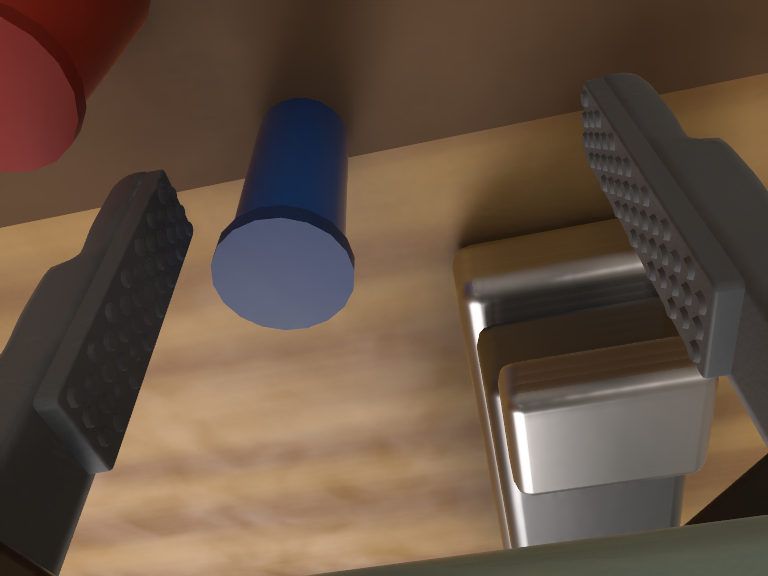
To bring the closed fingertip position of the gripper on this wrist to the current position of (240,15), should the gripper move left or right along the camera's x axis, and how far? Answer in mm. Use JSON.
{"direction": "left", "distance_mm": 29}

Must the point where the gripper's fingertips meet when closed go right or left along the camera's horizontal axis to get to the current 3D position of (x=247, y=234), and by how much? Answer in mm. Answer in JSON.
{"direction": "left", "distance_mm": 22}

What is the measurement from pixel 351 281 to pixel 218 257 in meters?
0.024

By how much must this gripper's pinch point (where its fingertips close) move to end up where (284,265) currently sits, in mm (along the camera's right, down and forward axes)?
(-16, 21, -12)

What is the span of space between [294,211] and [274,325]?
0.025 metres

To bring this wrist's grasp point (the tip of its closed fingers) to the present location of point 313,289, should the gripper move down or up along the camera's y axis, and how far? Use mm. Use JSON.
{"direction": "down", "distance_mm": 25}

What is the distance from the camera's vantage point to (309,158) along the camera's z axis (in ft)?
0.447

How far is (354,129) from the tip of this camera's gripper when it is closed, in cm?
3.3

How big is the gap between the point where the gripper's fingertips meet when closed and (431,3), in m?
0.040

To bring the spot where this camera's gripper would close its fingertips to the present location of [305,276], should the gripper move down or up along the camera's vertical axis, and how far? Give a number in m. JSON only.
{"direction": "down", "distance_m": 0.023}

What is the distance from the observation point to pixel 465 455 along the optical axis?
0.245 m

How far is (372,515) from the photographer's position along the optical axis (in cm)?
26.8

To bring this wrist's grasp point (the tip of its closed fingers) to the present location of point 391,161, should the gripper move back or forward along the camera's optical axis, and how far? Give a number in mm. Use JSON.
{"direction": "forward", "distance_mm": 36}

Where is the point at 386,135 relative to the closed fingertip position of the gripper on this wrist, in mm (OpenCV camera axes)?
(2, -12, 31)

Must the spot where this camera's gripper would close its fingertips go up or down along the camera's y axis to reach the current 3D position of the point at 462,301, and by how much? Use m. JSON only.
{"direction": "down", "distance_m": 0.028}

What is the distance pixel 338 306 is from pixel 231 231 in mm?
25

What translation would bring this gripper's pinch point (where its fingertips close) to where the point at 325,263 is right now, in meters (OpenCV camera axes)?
(-0.009, 0.021, -0.012)

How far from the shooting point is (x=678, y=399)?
13.7cm

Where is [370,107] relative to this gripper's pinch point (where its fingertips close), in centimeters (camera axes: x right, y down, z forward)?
(-0.1, -1.8, 2.6)

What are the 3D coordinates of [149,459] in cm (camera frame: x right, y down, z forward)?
(-8.4, 6.2, 24.2)
